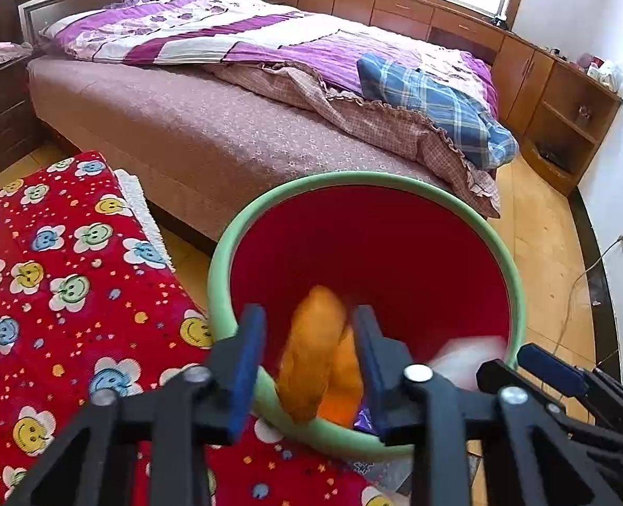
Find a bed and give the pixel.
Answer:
[265, 120]

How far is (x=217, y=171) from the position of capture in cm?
62.2

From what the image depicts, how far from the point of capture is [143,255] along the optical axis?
0.750 feet

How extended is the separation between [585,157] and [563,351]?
4.743ft

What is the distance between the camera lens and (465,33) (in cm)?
194.3

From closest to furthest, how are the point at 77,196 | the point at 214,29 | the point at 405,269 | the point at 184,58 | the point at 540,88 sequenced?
the point at 77,196, the point at 405,269, the point at 184,58, the point at 214,29, the point at 540,88

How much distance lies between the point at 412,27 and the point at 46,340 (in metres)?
2.950

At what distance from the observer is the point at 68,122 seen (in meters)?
0.880

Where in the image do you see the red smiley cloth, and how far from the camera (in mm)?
(55, 251), 212 mm

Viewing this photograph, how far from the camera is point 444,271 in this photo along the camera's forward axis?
0.308 metres

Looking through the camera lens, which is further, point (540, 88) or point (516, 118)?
point (516, 118)

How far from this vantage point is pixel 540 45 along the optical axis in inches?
73.15

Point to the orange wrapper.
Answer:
(317, 351)

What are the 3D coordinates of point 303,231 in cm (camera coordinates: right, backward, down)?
(-0.7, -30.6, -2.0)

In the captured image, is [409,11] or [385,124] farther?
[409,11]

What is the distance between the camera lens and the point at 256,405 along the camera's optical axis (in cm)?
15.8

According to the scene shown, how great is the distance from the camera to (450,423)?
6.1cm

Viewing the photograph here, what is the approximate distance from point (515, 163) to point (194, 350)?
2.236 meters

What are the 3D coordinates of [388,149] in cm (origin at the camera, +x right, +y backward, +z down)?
(14.3, -56.6, -19.1)

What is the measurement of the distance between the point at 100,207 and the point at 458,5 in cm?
319.9
